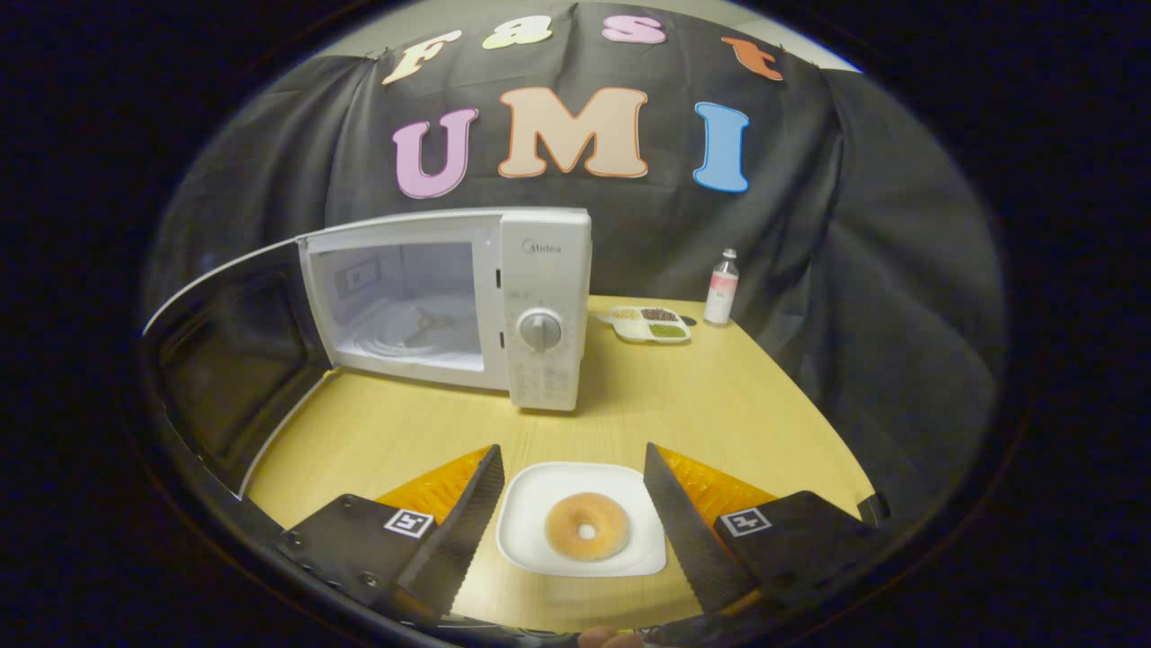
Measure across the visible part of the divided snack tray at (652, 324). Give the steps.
Real span: about 18.1 cm
Opposite edges: (602, 320), (688, 327)
Apparent span = sqrt((688 - 602)^2 + (327 - 320)^2) = 86 px
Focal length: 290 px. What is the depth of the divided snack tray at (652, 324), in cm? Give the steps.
Depth = focal length * real span / apparent span = 290 * 18.1 / 86 = 61.0 cm
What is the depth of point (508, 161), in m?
0.57
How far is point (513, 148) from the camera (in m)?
0.55
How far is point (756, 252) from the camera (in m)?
0.63
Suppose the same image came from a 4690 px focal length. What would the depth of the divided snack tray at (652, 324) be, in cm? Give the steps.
Depth = focal length * real span / apparent span = 4690 * 18.1 / 86 = 987.1 cm
